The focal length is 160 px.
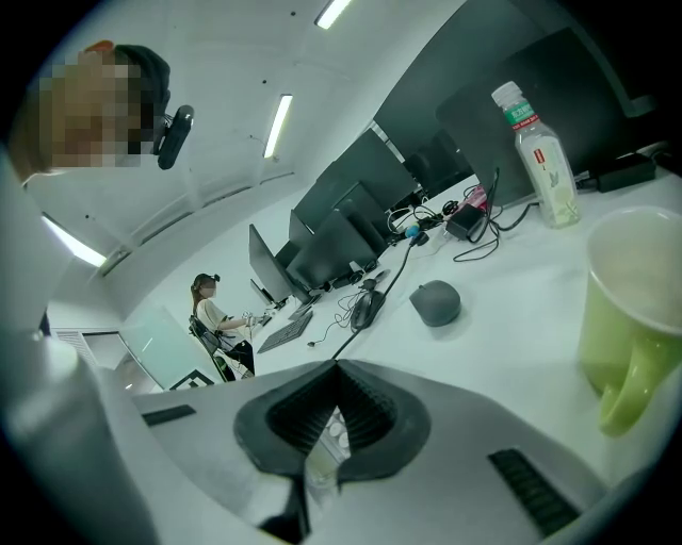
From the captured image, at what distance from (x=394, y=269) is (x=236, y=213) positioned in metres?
3.550

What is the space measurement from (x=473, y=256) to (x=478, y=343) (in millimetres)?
174

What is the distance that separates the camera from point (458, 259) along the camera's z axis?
26.2 cm

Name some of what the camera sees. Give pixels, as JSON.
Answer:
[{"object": "mug", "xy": [629, 320]}]

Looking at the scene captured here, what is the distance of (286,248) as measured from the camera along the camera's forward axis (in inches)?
59.31

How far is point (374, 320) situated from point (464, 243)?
0.247 metres

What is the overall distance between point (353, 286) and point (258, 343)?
0.777 m

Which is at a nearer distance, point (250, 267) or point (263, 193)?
point (250, 267)

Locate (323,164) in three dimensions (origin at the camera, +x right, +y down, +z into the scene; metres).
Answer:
(-0.375, -2.552, 3.177)

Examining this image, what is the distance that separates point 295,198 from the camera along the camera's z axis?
353.4 cm

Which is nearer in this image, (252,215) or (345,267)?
(345,267)

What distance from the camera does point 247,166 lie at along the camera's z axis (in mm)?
2685

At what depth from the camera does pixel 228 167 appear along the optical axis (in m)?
2.358

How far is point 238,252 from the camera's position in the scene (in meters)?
2.685

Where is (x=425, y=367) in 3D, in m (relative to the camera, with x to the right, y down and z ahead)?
(0.098, 0.103, 0.157)

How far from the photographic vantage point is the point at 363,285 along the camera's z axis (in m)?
0.440

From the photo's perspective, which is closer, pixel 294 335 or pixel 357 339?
pixel 357 339

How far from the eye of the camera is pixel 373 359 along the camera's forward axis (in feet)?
0.743
